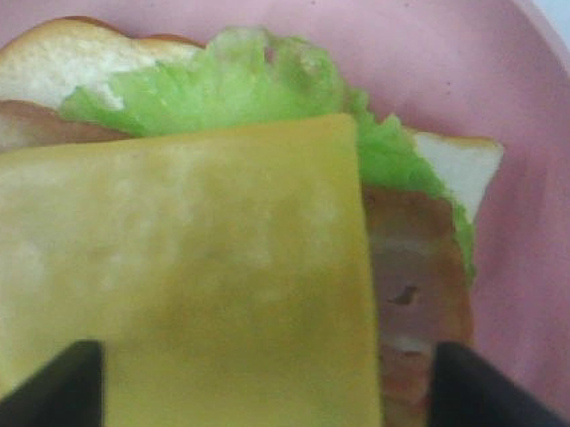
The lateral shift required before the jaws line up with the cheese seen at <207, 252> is 12 millimetres left.
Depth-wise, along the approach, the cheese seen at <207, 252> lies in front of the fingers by 19 millimetres.
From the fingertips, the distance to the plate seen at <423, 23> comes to 110 millimetres.
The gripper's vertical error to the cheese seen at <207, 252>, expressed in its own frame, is 19 millimetres up.
